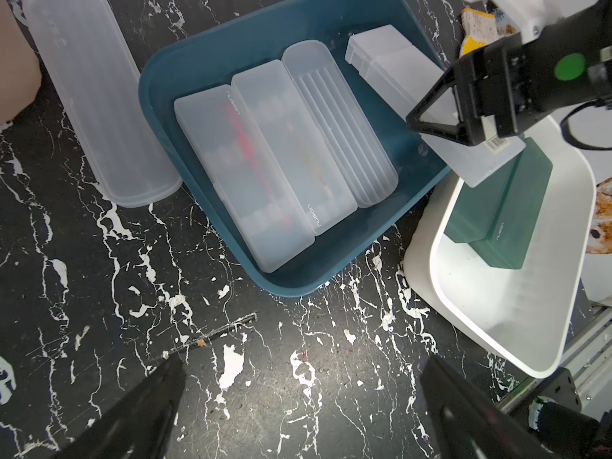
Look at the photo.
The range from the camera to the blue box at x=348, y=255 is 9.9 inches.
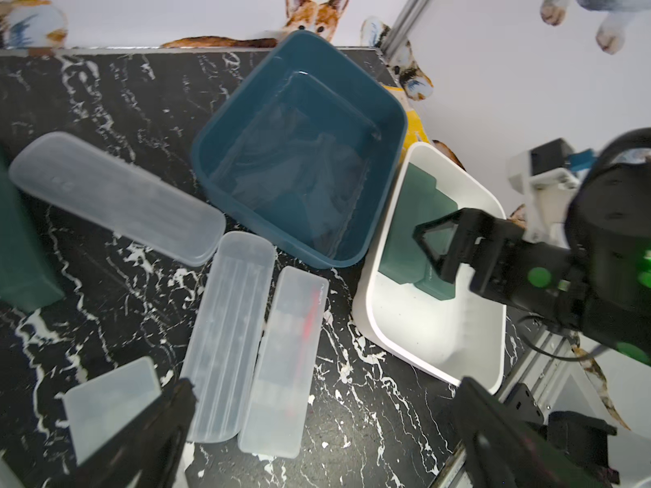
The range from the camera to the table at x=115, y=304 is 11.7 inches.
